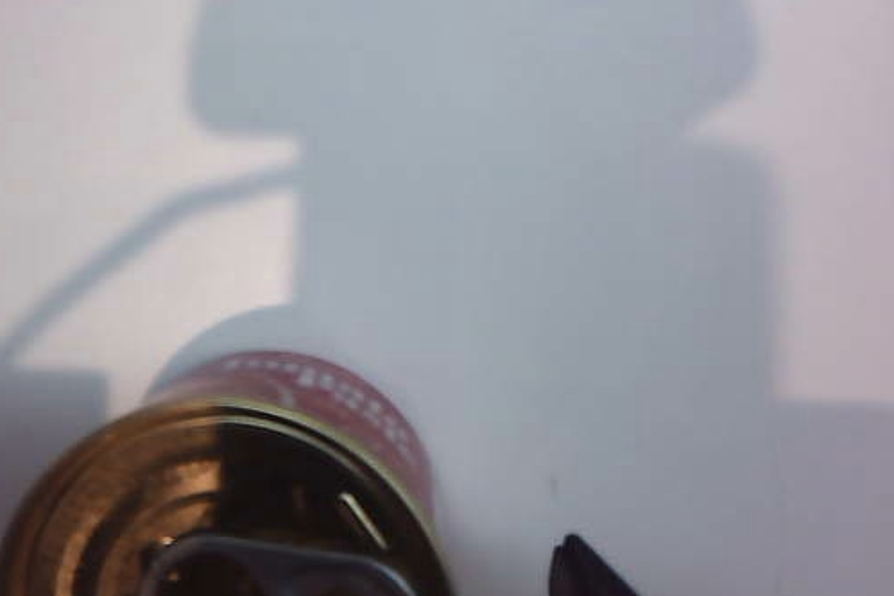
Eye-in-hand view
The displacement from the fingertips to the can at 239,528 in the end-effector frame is 0.2 centimetres to the left, 0.5 centimetres up and 0.1 centimetres forward.
